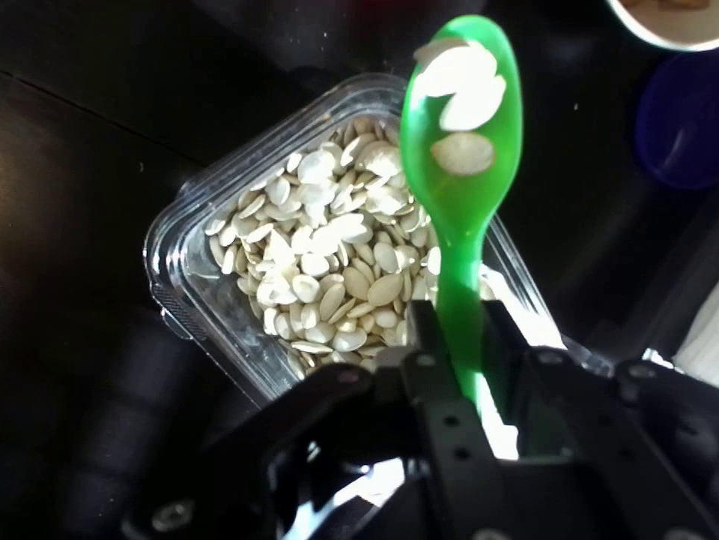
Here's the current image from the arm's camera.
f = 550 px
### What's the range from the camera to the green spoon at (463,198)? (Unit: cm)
Approximately 15 cm

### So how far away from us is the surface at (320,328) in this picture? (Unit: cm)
Approximately 28 cm

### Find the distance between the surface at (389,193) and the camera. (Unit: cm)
Approximately 25 cm

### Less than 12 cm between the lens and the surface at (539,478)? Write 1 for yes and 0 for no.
1

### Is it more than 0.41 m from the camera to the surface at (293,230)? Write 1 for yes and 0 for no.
0

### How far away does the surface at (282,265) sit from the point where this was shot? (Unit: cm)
Approximately 27 cm

